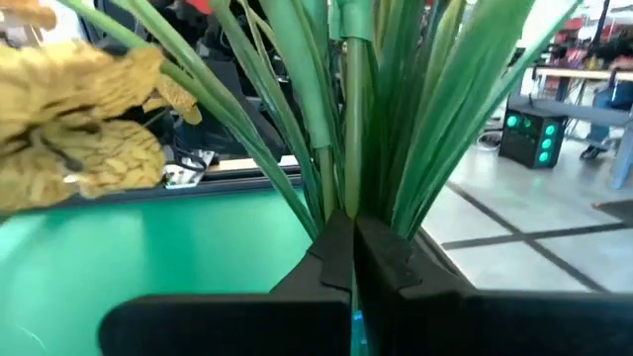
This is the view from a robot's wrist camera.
If you measured from the camera, would point (425, 185) or point (493, 192) be closer?
Answer:
Point (425, 185).
Need depth of point (25, 241) from the camera.
Answer:
Point (25, 241) sits about 0.424 m away.
What's nearer the camera in this picture, point (502, 218) or point (54, 320)?
Answer:
Point (54, 320), I think.
Is point (243, 327) at a shallower depth than point (548, 220)?
Answer:
yep
